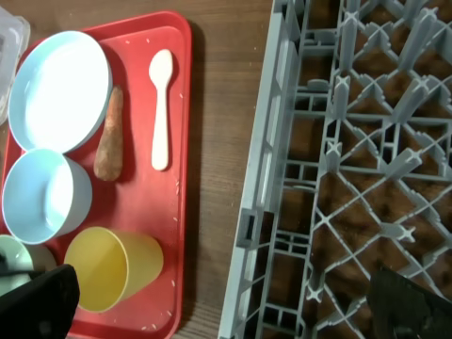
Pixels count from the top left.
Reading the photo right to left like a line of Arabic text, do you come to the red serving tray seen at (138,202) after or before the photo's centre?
After
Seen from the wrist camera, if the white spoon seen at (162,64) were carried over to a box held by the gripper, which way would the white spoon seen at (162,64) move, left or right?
Right
